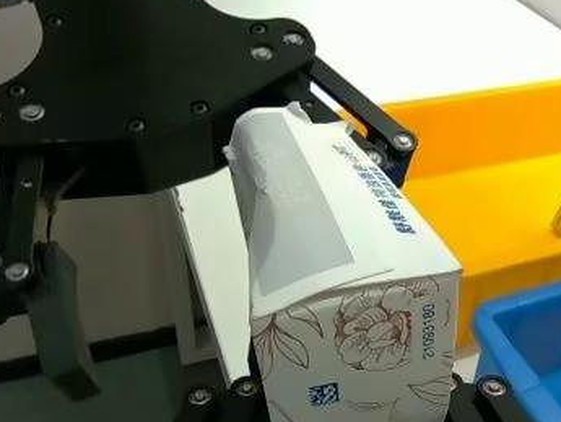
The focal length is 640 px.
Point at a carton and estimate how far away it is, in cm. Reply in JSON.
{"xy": [353, 277], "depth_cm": 11.6}
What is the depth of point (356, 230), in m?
0.126
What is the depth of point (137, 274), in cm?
119.3
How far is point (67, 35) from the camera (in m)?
0.177
